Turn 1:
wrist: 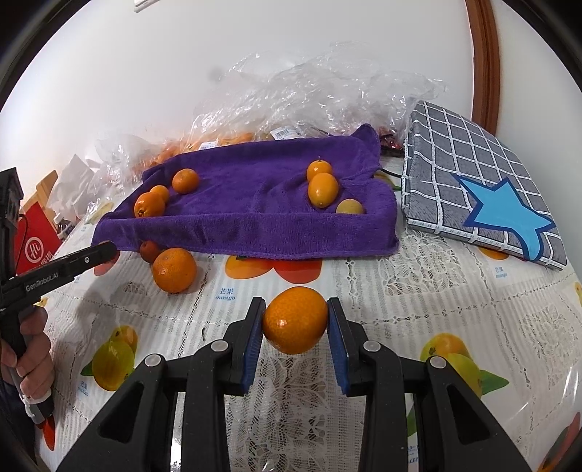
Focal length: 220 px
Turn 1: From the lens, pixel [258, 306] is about 106 mm away.
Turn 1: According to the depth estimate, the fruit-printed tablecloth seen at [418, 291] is 151 mm from the camera.
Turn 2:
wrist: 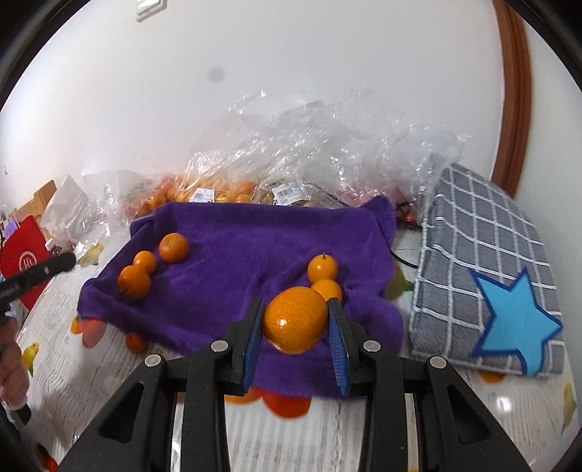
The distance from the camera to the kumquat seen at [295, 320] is 99 mm.
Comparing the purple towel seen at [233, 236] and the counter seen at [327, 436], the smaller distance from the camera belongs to the counter.
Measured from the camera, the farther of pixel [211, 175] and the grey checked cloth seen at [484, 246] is pixel [211, 175].
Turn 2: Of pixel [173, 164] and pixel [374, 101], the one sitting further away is pixel [173, 164].
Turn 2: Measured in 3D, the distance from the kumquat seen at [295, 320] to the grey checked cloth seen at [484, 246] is 276 mm.
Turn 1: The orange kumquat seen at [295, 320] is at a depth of 99 mm.
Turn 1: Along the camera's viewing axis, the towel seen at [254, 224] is 178 mm out.
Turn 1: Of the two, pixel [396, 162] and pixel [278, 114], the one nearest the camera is pixel [396, 162].
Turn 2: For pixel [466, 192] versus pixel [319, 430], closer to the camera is pixel [319, 430].
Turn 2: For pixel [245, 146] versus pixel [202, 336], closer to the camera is pixel [202, 336].
